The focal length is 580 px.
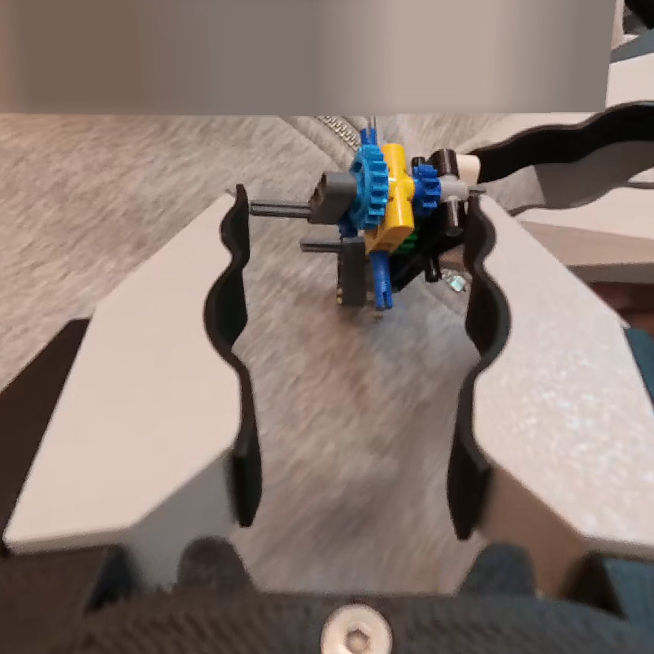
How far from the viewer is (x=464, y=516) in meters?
0.083

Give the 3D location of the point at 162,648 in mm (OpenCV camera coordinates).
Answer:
(-14, 27, 55)

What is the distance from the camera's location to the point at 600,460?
72 mm

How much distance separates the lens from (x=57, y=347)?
9.0cm

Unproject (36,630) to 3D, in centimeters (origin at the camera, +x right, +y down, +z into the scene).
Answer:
(-2.7, 2.7, 6.1)

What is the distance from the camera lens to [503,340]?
89 millimetres

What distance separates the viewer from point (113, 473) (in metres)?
0.073

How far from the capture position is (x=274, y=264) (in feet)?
0.700

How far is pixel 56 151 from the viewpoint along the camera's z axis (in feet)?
0.647

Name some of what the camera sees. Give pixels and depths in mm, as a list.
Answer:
- assembly (387, 205): 138 mm

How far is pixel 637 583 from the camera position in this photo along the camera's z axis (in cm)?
6.1
